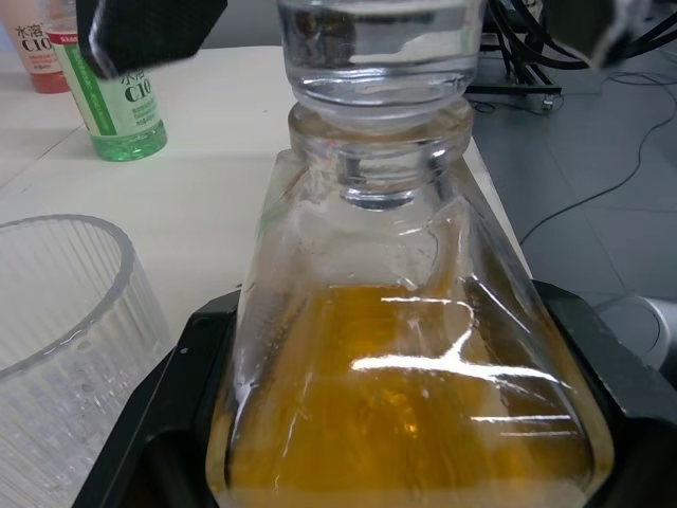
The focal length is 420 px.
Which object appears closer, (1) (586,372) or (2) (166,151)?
(1) (586,372)

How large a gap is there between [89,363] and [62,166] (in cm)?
32.7

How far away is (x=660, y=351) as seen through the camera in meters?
0.33

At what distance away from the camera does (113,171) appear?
0.35 metres

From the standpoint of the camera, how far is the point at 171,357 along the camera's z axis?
6.6 centimetres

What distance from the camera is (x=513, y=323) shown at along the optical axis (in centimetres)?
6.6

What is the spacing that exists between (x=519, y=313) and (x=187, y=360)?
5.4 cm

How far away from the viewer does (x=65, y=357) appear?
98 mm

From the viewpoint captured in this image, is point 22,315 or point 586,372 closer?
point 586,372

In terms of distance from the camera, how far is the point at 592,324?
0.217ft

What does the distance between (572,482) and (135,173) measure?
14.43 inches

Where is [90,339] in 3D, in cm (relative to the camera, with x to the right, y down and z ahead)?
(-6.1, 2.1, 10.2)

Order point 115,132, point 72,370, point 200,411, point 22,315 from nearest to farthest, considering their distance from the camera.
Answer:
1. point 200,411
2. point 72,370
3. point 22,315
4. point 115,132

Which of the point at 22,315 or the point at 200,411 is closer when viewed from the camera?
the point at 200,411

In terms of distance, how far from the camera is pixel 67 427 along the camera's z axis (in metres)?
0.11

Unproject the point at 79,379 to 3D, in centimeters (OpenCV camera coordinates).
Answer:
(-6.5, 3.2, 10.4)

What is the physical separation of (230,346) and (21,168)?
0.40 metres

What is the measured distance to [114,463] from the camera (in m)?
0.06

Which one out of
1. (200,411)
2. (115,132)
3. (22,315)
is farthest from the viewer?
(115,132)

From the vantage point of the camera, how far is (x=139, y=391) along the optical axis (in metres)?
0.06

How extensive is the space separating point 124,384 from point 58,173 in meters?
0.31

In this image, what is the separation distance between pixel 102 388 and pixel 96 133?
31.1cm

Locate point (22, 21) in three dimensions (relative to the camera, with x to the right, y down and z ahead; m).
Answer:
(-0.351, -0.262, 0.462)
